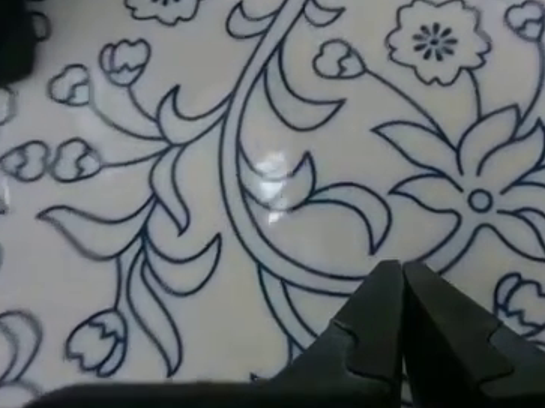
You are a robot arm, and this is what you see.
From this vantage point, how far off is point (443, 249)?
Approx. 12.7 centimetres.
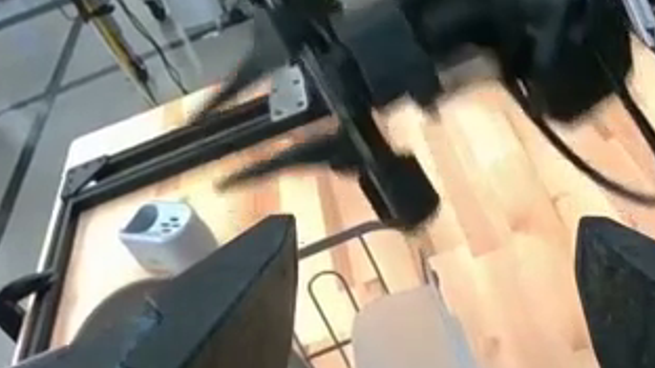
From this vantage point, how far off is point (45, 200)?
Approx. 255.3 centimetres.
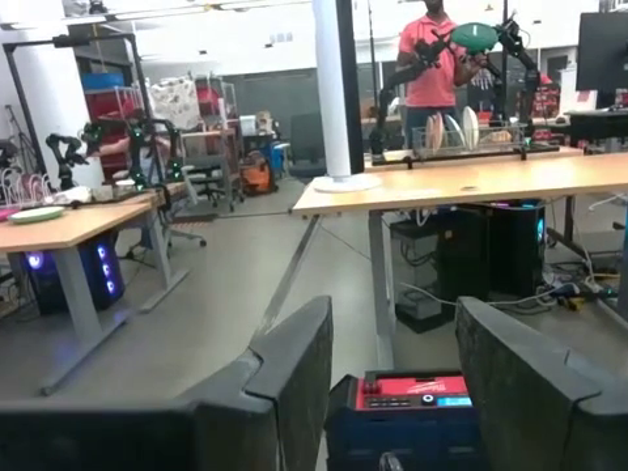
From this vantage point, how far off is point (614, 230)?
Approx. 265.3 centimetres.
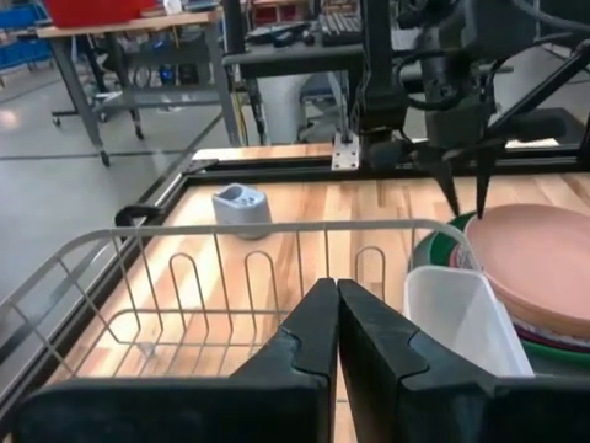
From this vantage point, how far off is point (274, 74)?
Approx. 110.9 centimetres.
